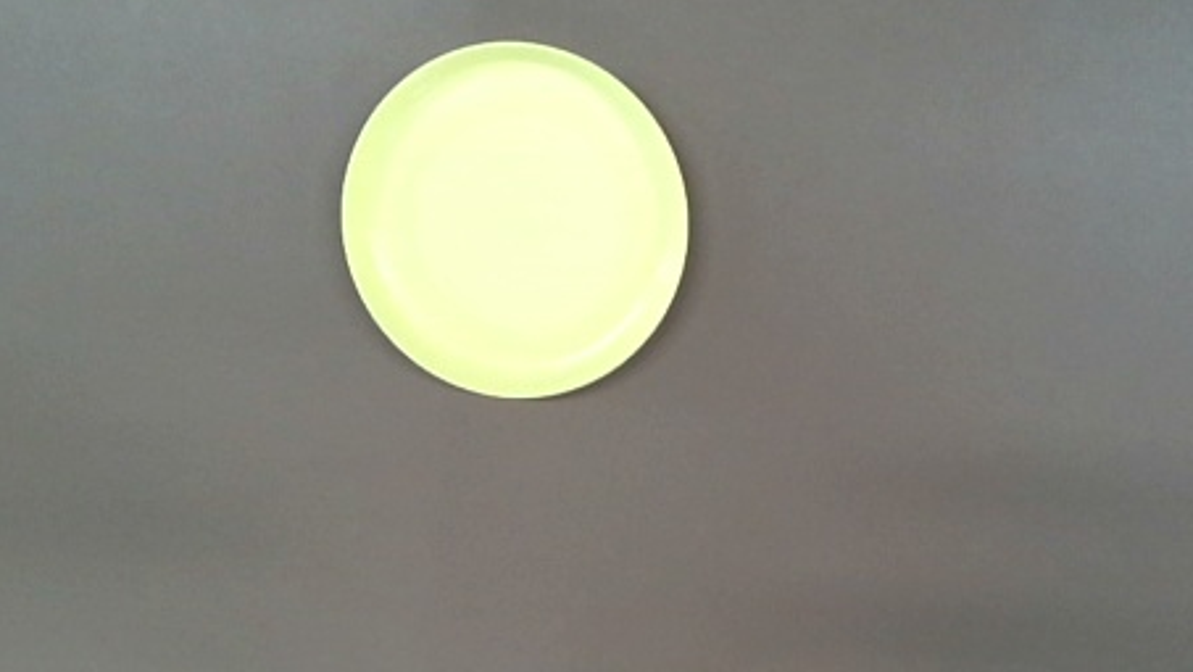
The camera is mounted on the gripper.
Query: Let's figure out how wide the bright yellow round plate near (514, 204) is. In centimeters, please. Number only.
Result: 18.4
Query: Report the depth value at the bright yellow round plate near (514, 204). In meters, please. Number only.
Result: 0.553
